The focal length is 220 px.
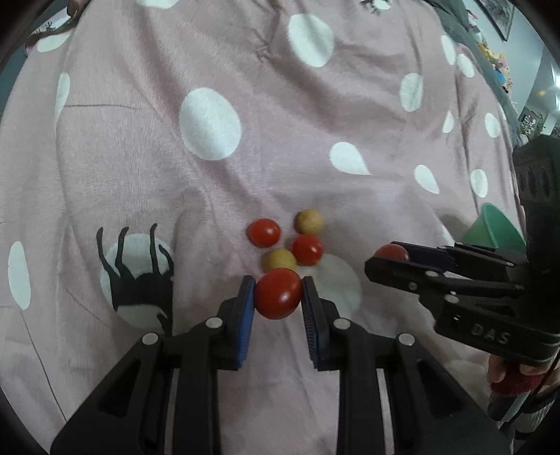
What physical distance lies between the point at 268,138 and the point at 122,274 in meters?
0.190

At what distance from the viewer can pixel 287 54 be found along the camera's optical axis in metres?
0.178

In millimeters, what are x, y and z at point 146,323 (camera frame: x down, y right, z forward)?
(69, -98, 124)

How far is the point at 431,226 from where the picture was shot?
0.222 metres

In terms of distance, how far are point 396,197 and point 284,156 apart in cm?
15.6

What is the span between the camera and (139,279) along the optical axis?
130 millimetres

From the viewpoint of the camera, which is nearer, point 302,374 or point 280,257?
point 302,374

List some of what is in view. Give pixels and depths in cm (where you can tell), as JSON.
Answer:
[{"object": "green bowl", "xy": [494, 229]}, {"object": "red tomato", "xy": [277, 293], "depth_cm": 10.6}, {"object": "pink dotted blanket", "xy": [245, 175], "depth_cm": 19.5}]

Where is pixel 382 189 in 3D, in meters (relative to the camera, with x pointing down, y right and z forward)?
(-0.052, 0.132, 0.253)

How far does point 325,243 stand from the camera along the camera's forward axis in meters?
0.217

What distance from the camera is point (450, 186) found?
359 mm

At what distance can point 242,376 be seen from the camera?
0.398 ft

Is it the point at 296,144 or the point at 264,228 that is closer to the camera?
the point at 264,228

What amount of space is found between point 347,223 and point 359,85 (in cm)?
18.6

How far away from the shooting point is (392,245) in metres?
0.142

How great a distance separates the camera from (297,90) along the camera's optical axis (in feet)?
0.706

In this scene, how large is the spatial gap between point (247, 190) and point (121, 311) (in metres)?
0.152

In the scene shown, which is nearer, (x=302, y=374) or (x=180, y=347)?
(x=180, y=347)
